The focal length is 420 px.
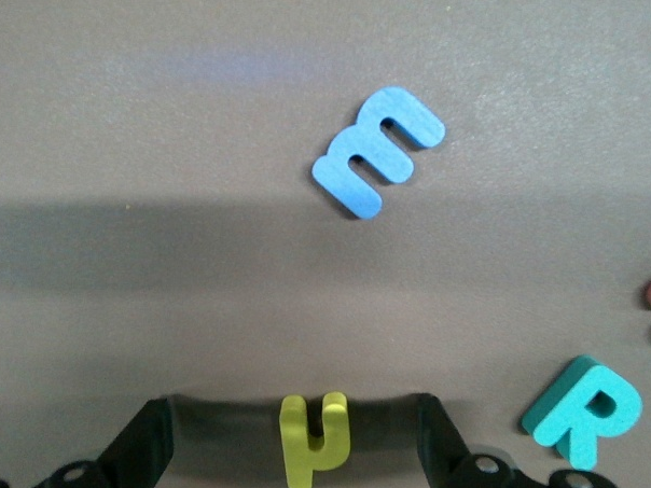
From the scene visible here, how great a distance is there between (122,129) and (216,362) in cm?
8.2

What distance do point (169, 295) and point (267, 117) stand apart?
66 millimetres

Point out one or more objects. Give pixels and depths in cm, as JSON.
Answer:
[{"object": "small yellow letter", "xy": [296, 448], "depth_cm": 13.9}]

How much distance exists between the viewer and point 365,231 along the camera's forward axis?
0.13m

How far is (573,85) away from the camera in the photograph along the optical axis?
0.414 ft

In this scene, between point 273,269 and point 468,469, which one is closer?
point 468,469

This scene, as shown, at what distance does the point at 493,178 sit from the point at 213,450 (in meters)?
0.13

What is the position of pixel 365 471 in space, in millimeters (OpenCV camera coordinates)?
(15, 82, 149)

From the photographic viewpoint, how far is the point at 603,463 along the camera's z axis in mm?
148

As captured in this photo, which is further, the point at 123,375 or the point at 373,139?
the point at 123,375

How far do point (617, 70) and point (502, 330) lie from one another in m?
0.09

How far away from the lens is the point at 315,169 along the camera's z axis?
12.4 cm

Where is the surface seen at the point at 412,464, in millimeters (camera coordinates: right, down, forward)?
(31, 80, 148)

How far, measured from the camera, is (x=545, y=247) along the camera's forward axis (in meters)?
0.13

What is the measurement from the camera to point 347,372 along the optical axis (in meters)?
0.14

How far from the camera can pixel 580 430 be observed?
13.7 centimetres

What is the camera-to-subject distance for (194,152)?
0.428ft
